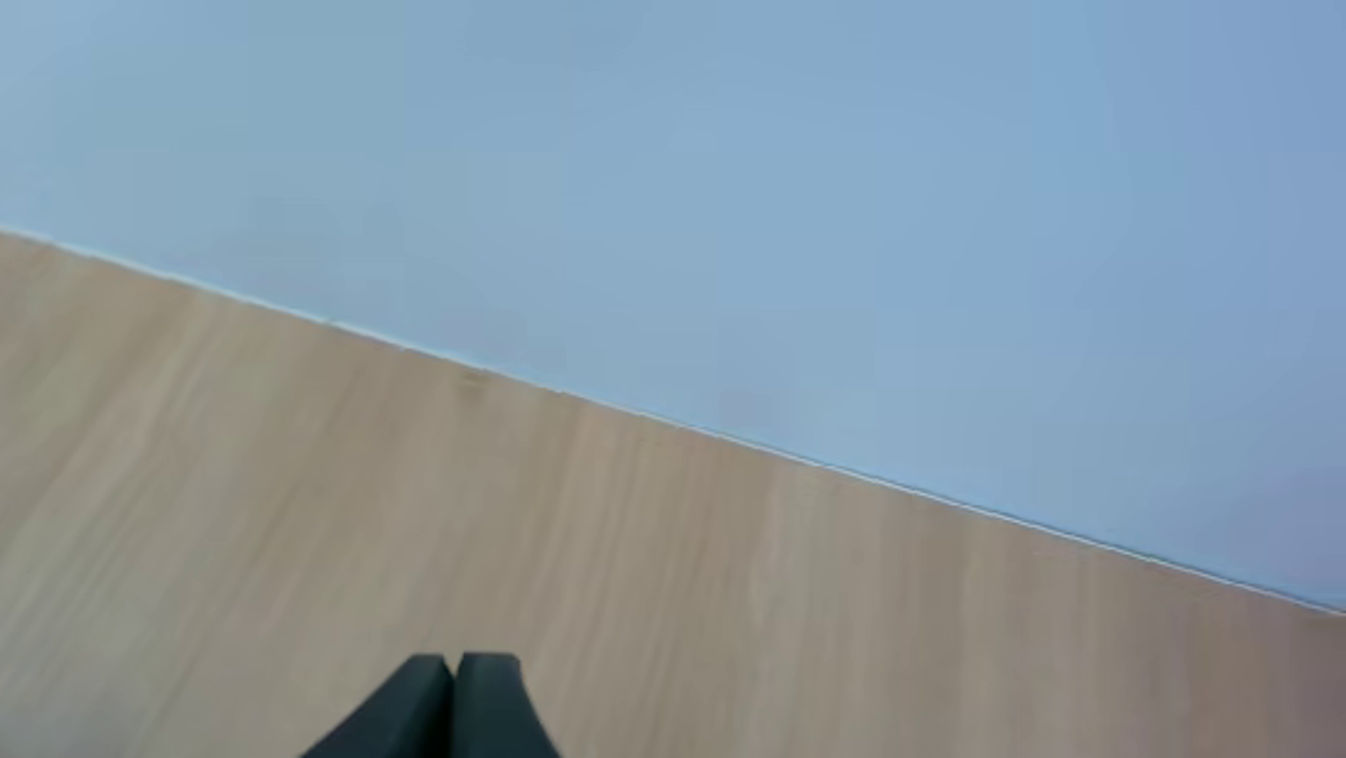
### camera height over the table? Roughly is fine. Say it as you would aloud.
Thirty-three centimetres.

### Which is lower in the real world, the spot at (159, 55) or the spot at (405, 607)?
The spot at (405, 607).

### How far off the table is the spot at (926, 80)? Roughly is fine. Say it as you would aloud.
Eighteen centimetres.

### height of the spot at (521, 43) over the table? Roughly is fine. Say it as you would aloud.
Sixteen centimetres.

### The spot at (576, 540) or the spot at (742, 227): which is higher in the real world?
The spot at (742, 227).

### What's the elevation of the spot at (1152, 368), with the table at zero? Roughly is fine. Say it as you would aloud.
Ten centimetres.

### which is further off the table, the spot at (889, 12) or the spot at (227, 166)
The spot at (889, 12).

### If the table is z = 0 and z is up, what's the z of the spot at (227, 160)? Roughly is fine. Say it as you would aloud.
Nine centimetres.

